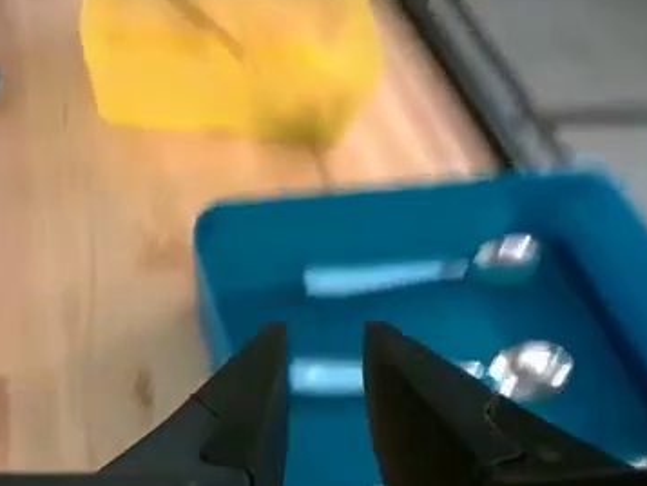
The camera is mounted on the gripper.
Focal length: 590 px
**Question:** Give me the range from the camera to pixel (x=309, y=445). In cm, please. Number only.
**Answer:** 28.7

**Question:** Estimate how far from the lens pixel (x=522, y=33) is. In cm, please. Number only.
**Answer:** 227.7

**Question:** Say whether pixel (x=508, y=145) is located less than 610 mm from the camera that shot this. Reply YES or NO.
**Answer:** YES

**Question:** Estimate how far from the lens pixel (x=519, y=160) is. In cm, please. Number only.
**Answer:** 43.7

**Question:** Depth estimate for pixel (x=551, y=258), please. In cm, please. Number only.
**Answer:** 39.7

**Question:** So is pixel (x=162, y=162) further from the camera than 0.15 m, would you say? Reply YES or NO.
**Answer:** YES

